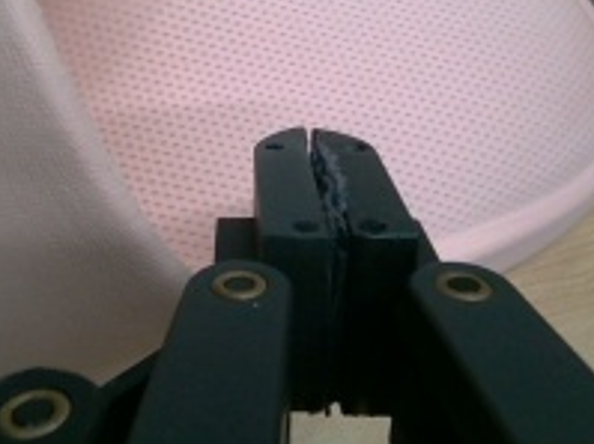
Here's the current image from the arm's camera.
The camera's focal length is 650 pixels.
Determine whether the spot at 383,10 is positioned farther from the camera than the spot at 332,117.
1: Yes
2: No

1

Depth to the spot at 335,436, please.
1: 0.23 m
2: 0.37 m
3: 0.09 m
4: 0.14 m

4

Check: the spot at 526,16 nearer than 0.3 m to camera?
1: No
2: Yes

2

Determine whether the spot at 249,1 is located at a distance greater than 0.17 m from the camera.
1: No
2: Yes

1

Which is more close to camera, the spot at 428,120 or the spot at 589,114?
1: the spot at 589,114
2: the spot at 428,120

2

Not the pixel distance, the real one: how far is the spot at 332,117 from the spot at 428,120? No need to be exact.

0.02 m

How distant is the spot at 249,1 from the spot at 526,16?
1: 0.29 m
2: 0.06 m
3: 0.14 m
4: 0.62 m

2

